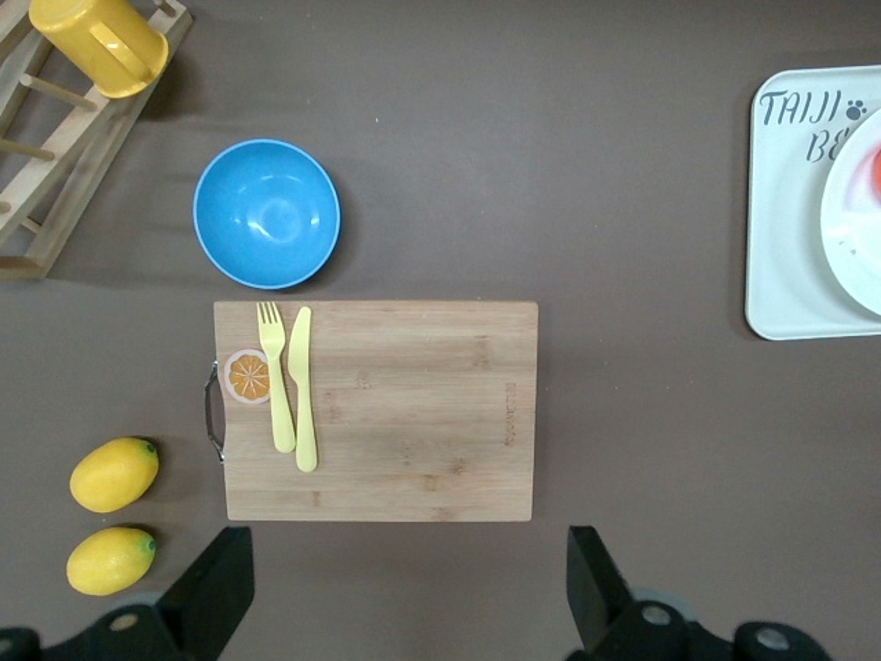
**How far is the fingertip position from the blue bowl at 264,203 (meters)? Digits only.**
0.433

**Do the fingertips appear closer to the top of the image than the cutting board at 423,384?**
no

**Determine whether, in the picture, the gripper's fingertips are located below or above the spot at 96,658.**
above

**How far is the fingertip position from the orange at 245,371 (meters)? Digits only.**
0.426

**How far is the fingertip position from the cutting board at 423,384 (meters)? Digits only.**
0.387

